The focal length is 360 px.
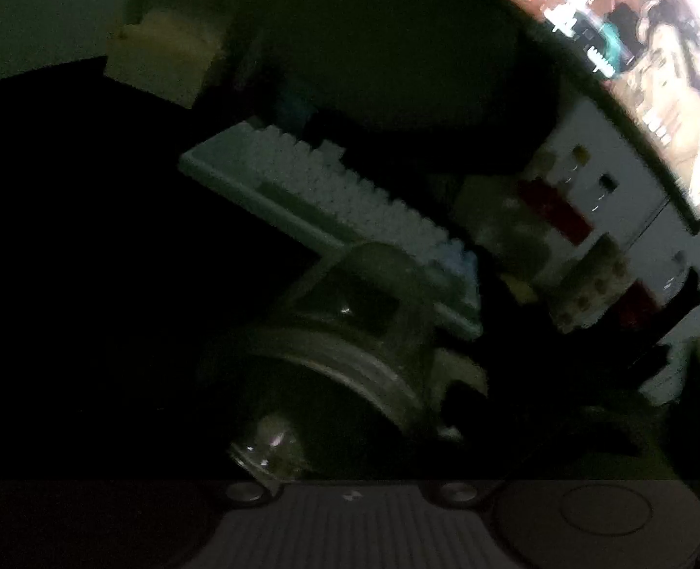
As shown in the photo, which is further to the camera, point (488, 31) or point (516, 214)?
point (516, 214)

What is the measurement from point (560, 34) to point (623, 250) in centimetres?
49.5

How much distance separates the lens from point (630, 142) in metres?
0.25

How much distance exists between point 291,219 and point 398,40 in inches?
13.60

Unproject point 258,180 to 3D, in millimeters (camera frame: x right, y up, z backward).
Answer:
(-75, 85, -285)

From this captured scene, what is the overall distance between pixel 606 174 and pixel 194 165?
0.53 m

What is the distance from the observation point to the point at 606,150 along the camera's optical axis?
17.77 inches

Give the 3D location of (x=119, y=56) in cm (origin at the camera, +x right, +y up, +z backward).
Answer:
(-26.8, 27.2, -30.3)

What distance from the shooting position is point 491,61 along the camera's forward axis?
16.46 inches

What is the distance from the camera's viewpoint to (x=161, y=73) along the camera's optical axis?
326 mm

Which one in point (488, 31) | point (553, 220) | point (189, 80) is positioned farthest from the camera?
point (553, 220)

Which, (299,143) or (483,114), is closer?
(299,143)

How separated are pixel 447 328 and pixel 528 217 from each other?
343 mm

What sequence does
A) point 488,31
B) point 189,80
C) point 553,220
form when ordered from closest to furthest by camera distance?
1. point 189,80
2. point 488,31
3. point 553,220

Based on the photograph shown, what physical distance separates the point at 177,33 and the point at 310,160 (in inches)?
9.29

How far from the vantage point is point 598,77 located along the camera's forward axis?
0.697 ft

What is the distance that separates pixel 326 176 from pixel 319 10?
0.30 meters

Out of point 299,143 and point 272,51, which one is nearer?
point 299,143

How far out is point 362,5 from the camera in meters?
0.40

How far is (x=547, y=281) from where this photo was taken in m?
0.60

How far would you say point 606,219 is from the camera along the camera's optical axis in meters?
0.51

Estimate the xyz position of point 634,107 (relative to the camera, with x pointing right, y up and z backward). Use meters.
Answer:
(0.246, 0.158, -0.217)

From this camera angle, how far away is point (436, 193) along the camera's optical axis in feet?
1.79
